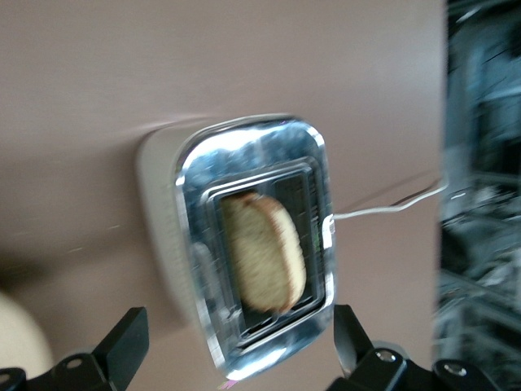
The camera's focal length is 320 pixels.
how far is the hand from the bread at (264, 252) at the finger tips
9.6 centimetres

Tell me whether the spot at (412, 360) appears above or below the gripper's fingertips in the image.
below

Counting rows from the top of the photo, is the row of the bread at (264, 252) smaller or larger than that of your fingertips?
smaller

